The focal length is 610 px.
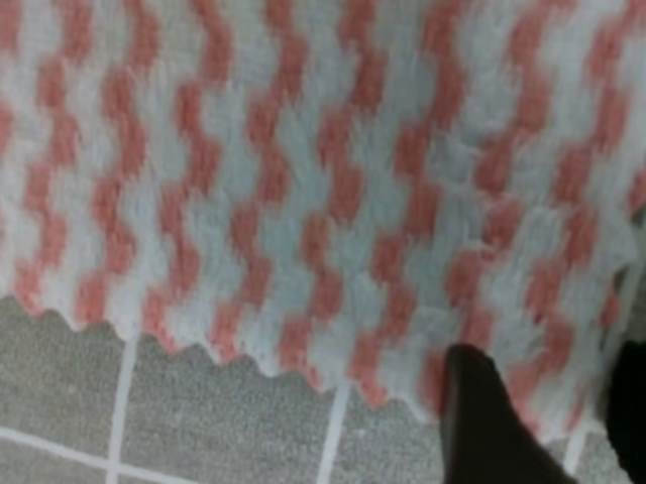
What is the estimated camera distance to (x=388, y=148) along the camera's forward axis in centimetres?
12.1

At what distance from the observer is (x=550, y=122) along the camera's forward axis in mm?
116

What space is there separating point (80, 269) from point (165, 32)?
0.053 meters

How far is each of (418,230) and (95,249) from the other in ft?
0.227

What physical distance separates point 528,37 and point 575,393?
71mm

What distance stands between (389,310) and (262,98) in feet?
0.164

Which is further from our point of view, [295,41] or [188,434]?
[188,434]

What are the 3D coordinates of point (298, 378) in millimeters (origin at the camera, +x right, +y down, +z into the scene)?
(-3, 26, 135)

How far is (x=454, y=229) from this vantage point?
0.402ft

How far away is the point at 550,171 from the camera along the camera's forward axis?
0.118 m

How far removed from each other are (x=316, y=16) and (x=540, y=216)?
5.8cm

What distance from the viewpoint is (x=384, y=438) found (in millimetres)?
135

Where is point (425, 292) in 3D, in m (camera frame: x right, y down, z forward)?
(0.023, 0.007, 0.126)

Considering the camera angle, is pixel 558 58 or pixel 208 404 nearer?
pixel 558 58

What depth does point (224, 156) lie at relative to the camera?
0.125 metres

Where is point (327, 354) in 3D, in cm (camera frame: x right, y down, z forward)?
(0.3, 2.0, 13.2)

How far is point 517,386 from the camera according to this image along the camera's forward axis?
12.8cm

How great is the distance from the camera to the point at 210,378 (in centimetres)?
13.9

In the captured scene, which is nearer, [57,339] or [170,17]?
[170,17]

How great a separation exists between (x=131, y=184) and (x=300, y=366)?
53mm

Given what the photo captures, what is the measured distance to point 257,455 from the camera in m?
0.141
